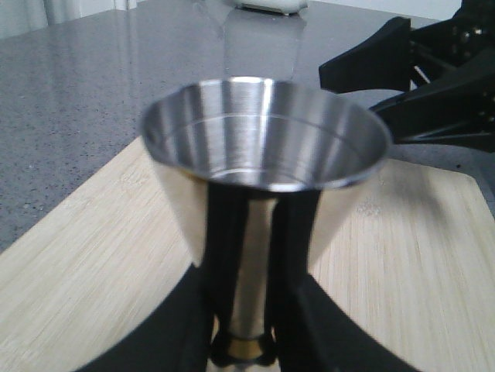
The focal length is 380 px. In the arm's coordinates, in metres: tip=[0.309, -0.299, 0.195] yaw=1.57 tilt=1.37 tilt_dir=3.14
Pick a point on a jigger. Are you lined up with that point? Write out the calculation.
Jigger: pixel (265, 162)
Going straight down, the gripper lands at: (246, 278)
Gap right in the picture ~ 0.002 m
Gap up in the picture ~ 0.002 m
Picture right, in the arm's axes = (cos(yaw), sin(yaw)) = (cos(1.57), sin(1.57)) = (0.001, 1.000)
Picture up, in the arm's axes = (-sin(yaw), cos(yaw)) = (-1.000, 0.001)
Move = gap right * picture right + gap up * picture up = 0.002 * (0.001, 1.000) + 0.002 * (-1.000, 0.001) = (-0.002, 0.002) m
New position = tip + move = (0.309, -0.299) + (-0.002, 0.002) = (0.307, -0.297) m
Length of the move = sqrt((-0.002)**2 + 0.002**2) = 0.003 m
Lined up (within 0.02 m)? 0.003 < 0.02, so yes
